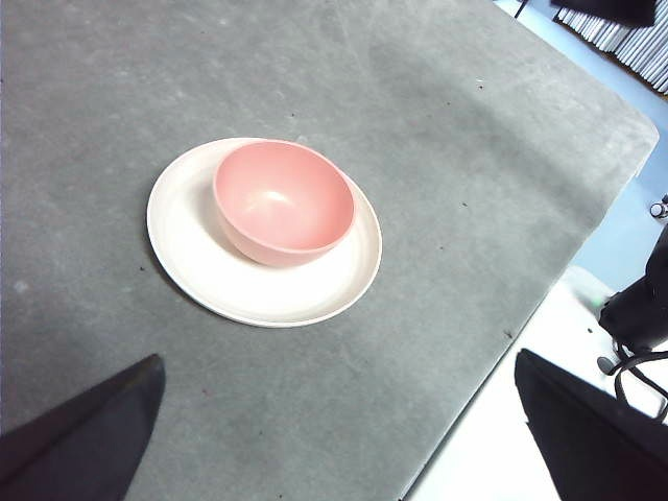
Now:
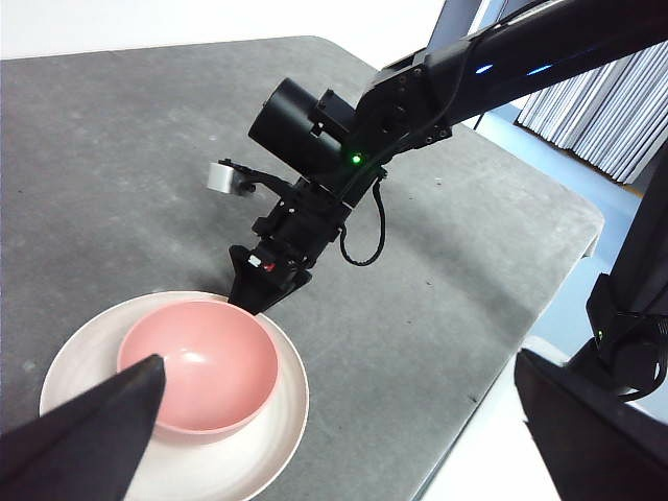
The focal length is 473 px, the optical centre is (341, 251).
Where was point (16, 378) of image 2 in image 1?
[8, 299]
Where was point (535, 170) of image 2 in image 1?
[588, 75]
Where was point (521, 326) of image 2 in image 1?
[563, 255]
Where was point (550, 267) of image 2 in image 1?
[599, 189]
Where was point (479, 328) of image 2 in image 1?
[518, 256]
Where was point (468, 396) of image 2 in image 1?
[503, 330]
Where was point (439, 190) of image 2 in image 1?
[481, 95]
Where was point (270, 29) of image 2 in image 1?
out of view
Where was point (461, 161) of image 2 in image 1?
[507, 60]
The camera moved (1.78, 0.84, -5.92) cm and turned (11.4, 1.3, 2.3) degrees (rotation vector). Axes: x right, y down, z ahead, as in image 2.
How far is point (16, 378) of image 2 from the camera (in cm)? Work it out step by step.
Same point in image 1: (8, 299)
Lens distortion: small
Corrected for the turn = (8, 299) rotated by (-11.4, -1.3, -2.3) degrees = (-20, 414)
Parallax in x = -20 - 16 = -36 px
Pixels from centre = -20 - 341 = -361 px
Depth = (focal length * move right - pixels from centre * move ahead) / parallax = (473 * 1.78 - (-361) * (-5.92)) / (-36) = (841.94 - 2137.12) / (-36) = -1295.18 / (-36) = 36.0 cm
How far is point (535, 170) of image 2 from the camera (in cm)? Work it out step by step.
Same point in image 1: (588, 75)
Lens distortion: small
Corrected for the turn = (588, 75) rotated by (-11.4, -1.3, -2.3) degrees = (557, 169)
Parallax in x = 557 - 535 = 22 px
Pixels from centre = 557 - 341 = 216 px
Depth = (focal length * move right - pixels from centre * move ahead) / parallax = (473 * 1.78 - 216 * (-5.92)) / 22 = (841.94 - (-1278.72)) / 22 = 2120.66 / 22 = 96.4 cm
